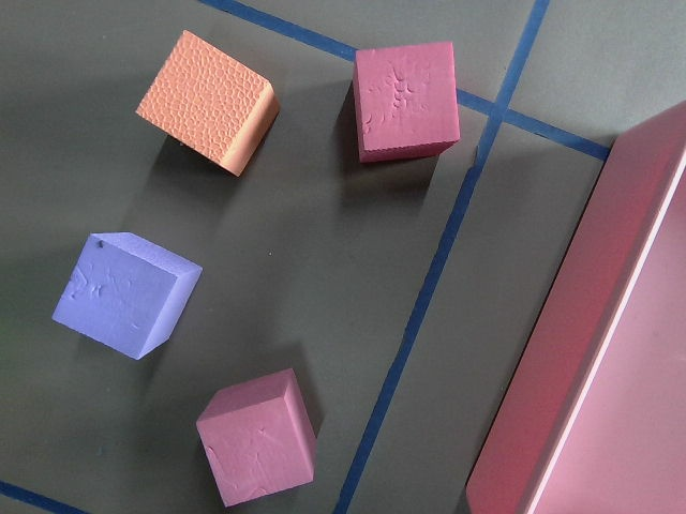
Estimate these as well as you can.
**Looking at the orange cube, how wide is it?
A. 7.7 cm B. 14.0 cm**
A

